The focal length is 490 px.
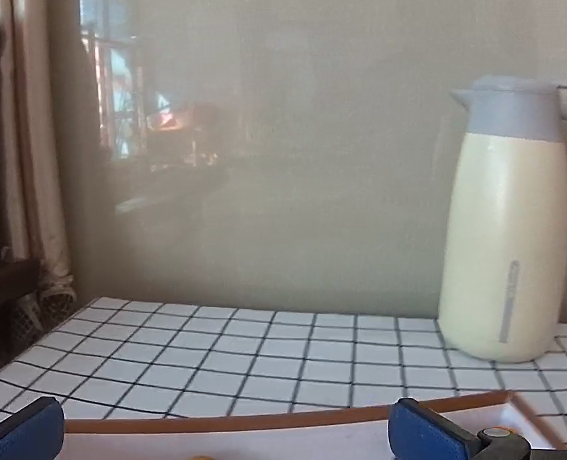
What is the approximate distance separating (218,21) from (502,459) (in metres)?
0.581

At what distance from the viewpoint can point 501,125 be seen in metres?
0.420

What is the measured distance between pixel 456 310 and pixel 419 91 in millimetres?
251

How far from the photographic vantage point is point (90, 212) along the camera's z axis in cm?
64.1

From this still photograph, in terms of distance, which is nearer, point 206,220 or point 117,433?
point 117,433

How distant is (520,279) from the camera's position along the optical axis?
1.380 ft

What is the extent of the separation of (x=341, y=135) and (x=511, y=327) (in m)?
0.287

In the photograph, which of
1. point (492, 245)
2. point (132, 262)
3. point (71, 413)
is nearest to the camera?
point (71, 413)

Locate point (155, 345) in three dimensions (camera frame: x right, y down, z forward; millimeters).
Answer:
(-131, 119, 487)

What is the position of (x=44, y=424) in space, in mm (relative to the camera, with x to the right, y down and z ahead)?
(-60, 49, 108)

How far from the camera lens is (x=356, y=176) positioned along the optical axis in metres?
0.577

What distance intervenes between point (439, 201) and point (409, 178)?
0.148 ft

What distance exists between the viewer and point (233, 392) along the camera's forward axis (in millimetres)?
402

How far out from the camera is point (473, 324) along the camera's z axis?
1.477 ft

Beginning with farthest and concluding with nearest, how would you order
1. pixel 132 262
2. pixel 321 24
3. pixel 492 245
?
pixel 132 262
pixel 321 24
pixel 492 245

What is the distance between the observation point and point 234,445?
282 mm

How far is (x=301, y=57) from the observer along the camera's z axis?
0.560 m

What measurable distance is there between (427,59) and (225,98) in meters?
0.246

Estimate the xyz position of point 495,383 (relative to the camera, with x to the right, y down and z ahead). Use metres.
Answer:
(0.198, 0.135, 0.410)

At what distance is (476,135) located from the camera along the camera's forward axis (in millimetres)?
442

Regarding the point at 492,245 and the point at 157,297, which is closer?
the point at 492,245

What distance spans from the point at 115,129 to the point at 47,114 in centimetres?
9.6

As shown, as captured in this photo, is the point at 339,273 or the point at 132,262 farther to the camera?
the point at 132,262
